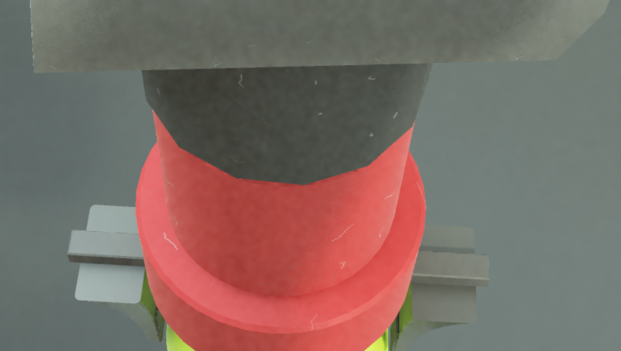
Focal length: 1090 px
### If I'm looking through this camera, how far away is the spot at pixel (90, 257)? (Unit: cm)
33.7

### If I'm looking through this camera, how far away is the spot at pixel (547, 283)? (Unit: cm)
67.6

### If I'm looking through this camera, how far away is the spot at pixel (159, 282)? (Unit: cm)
30.1

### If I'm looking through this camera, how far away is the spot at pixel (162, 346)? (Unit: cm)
90.4

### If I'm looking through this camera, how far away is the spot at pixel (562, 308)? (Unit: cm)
67.8

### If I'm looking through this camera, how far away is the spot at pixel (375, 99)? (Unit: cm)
21.9

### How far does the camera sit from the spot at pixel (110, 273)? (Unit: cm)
34.0

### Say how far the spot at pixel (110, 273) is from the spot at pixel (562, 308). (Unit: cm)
40.6

